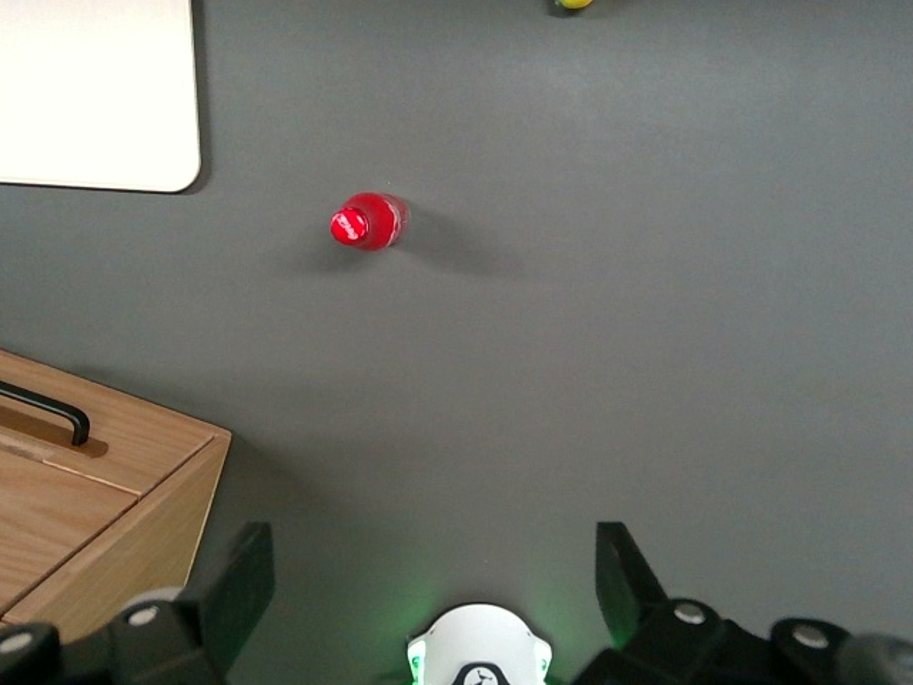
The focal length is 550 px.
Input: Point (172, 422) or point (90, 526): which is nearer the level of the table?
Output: Point (172, 422).
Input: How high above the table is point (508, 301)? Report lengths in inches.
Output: ~0.0 inches.
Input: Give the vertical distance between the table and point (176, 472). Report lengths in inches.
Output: ~3.9 inches.
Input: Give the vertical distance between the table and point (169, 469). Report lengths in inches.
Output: ~4.0 inches.
